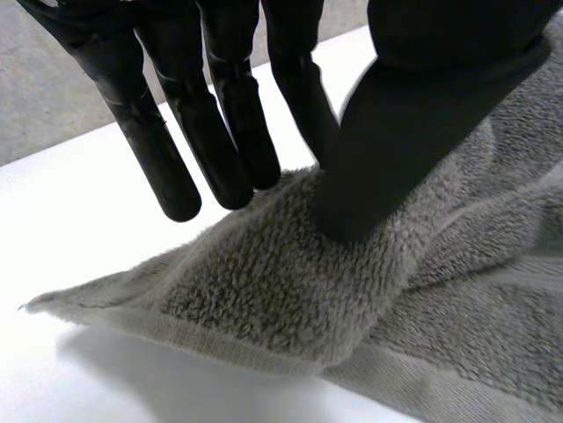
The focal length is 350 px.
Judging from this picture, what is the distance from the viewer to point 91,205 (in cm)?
40.0

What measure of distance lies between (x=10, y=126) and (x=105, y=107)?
13.8 centimetres

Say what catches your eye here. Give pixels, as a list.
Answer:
- towel (291,291)

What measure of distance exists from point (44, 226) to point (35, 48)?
12.21 inches

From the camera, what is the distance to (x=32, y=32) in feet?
1.653

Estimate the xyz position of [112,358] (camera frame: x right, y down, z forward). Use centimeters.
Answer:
(-11.9, 10.1, 24.0)

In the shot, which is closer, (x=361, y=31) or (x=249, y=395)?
(x=249, y=395)

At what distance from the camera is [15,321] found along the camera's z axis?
0.282m

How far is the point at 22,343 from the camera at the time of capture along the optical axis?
0.264 metres

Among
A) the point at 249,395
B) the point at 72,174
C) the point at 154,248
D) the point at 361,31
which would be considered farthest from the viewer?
the point at 361,31

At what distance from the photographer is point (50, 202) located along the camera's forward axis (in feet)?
1.390

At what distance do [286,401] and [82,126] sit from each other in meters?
0.573

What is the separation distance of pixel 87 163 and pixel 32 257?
18.9cm

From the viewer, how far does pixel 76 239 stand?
1.167 feet

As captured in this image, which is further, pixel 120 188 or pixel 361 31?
pixel 361 31

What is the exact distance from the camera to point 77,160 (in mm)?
504

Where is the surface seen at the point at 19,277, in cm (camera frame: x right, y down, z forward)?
(-24.8, 5.9, 32.4)

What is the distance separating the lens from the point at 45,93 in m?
0.538
